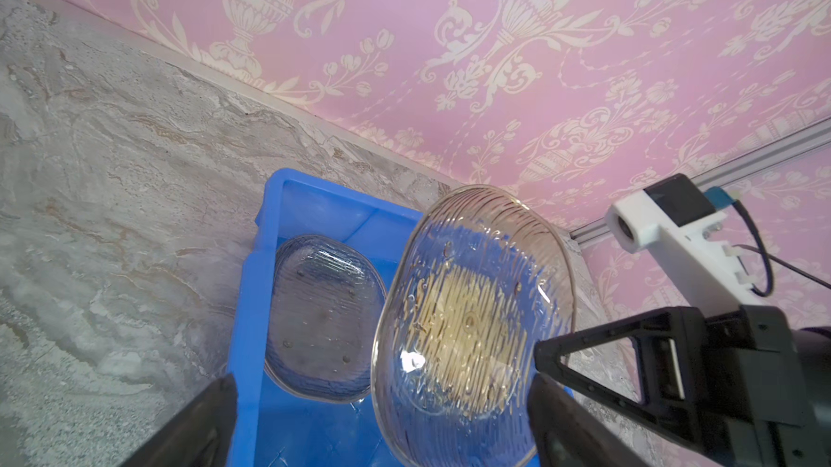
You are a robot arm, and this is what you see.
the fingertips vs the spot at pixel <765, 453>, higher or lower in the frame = higher
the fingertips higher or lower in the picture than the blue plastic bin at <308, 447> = higher
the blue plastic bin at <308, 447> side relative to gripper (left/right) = left
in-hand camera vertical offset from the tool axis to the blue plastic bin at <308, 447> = down by 20.6 cm
